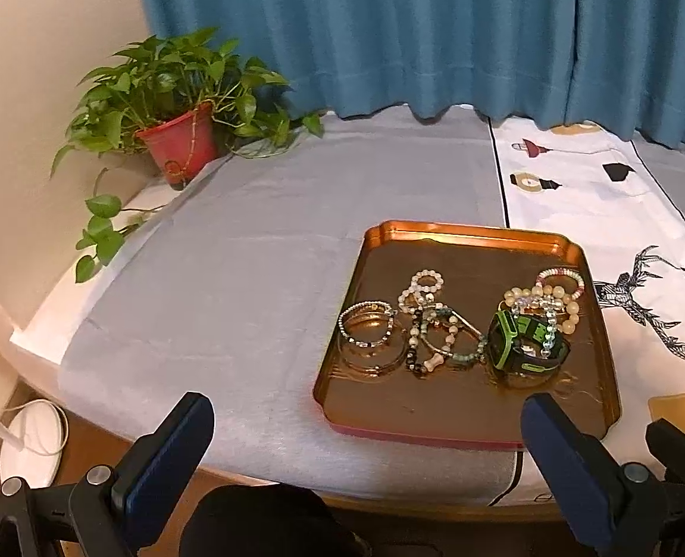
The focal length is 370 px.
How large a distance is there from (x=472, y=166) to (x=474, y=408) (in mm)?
404

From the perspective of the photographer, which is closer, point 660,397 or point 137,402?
point 660,397

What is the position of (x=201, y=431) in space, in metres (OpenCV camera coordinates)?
(-0.043, 0.045, 0.098)

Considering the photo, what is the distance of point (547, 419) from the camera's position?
8.5cm

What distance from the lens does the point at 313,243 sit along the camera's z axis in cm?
45.5

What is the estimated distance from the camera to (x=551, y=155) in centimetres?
54.4

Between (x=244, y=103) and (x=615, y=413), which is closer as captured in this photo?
(x=615, y=413)

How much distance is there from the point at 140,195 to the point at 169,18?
0.43 metres

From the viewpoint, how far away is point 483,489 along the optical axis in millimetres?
228

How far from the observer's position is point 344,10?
552 mm

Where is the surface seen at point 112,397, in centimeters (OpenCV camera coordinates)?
(-25.7, 12.8, 33.4)

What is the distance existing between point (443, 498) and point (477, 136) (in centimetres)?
60.8

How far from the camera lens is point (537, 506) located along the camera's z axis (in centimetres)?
20.7

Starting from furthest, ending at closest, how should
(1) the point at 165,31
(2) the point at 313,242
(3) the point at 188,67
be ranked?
(1) the point at 165,31, (3) the point at 188,67, (2) the point at 313,242

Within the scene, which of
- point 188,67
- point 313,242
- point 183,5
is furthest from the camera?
point 183,5

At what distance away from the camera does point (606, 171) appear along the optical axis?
0.49 metres

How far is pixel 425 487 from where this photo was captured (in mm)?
241

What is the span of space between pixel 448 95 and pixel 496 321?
1.836ft

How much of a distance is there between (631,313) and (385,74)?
2.078ft

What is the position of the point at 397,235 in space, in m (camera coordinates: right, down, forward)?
(0.066, -0.053, 0.438)

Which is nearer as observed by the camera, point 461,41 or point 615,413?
point 615,413

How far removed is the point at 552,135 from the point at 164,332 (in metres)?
0.72

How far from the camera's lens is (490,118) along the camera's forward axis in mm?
624
